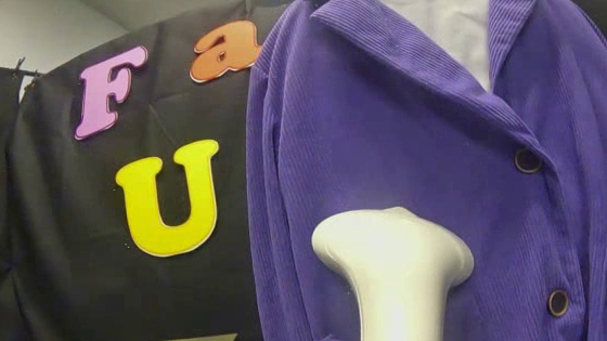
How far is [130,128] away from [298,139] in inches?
33.71

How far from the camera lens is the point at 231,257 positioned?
84.6 centimetres

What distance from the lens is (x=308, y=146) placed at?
28.2 centimetres

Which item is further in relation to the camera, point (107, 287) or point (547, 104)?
point (107, 287)

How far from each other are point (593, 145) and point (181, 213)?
0.876 metres

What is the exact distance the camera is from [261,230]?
0.309m

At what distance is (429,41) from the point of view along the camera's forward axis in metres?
0.269

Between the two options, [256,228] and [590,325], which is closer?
[590,325]

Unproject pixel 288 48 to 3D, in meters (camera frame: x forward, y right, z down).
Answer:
(0.324, -0.020, -0.136)

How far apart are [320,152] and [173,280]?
0.741m

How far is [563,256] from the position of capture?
19.9 cm

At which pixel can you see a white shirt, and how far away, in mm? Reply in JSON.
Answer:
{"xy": [450, 13], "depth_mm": 294}

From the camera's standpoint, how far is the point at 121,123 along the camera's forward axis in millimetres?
965

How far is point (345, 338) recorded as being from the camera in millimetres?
231

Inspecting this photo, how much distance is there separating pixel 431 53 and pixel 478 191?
0.434 feet

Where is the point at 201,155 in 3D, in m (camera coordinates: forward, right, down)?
(0.924, -0.271, -0.058)

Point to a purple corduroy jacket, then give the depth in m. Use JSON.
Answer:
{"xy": [450, 186], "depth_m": 0.248}

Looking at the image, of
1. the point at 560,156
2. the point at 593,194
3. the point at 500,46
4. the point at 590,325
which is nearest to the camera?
the point at 590,325

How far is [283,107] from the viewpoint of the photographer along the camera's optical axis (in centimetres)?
30.1
